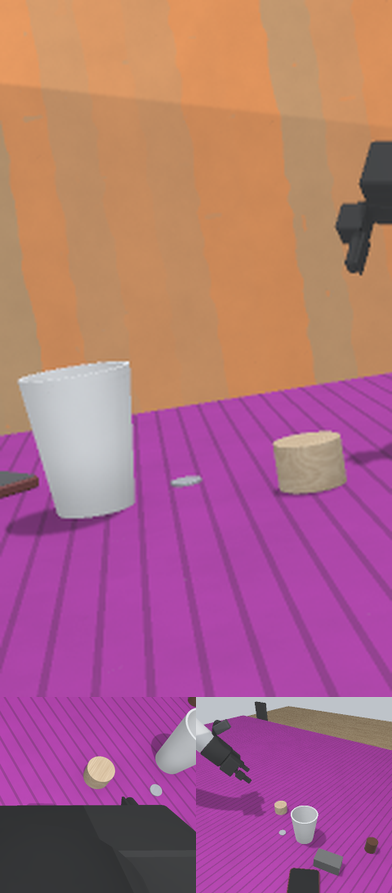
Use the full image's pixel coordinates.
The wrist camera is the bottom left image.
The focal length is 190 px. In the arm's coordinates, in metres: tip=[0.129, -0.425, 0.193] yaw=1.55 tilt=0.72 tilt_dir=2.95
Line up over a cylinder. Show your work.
Cylinder: at (99, 772)
Where the gripper would land, going straight down: (51, 828)
Error right in the picture ≈ 0.061 m
Error up in the picture ≈ 0.074 m
Picture right, in the arm's axes = (cos(yaw), sin(yaw)) = (cos(1.55), sin(1.55)) = (0.021, 1.000)
Picture up, in the arm's axes = (-sin(yaw), cos(yaw)) = (-1.000, 0.021)
Move = error right · picture right + error up · picture up = 0.061 · (0.021, 1.000) + 0.074 · (-1.000, 0.021) = (-0.073, 0.063) m
Target = tip + move = (0.129, -0.425) + (-0.073, 0.063) = (0.056, -0.362) m
Length of the move = √((-0.073)² + 0.063²) = 0.096 m
Lined up before the move (within 0.02 m)? 0.096 ≥ 0.02, so no
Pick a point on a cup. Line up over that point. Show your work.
Cup: at (189, 747)
Where the gripper would land, going straight down: (51, 828)
Error right in the picture ≈ 0.171 m
Error up in the picture ≈ 0.098 m
Picture right, in the arm's axes = (cos(yaw), sin(yaw)) = (cos(1.55), sin(1.55)) = (0.021, 1.000)
Picture up, in the arm's axes = (-sin(yaw), cos(yaw)) = (-1.000, 0.021)
Move = error right · picture right + error up · picture up = 0.171 · (0.021, 1.000) + 0.098 · (-1.000, 0.021) = (-0.094, 0.173) m
Target = tip + move = (0.129, -0.425) + (-0.094, 0.173) = (0.035, -0.252) m
Length of the move = √((-0.094)² + 0.173²) = 0.197 m
Lined up before the move (within 0.02 m)? 0.197 ≥ 0.02, so no
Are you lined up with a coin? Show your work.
Coin: at (156, 790)
Where the gripper would land, going straight down: (51, 828)
Error right in the picture ≈ 0.162 m
Error up in the picture ≈ 0.064 m
Picture right, in the arm's axes = (cos(yaw), sin(yaw)) = (cos(1.55), sin(1.55)) = (0.021, 1.000)
Picture up, in the arm's axes = (-sin(yaw), cos(yaw)) = (-1.000, 0.021)
Move = error right · picture right + error up · picture up = 0.162 · (0.021, 1.000) + 0.064 · (-1.000, 0.021) = (-0.061, 0.163) m
Target = tip + move = (0.129, -0.425) + (-0.061, 0.163) = (0.068, -0.262) m
Length of the move = √((-0.061)² + 0.163²) = 0.174 m
Lined up (within 0.02 m)? 0.174 ≥ 0.02, so no
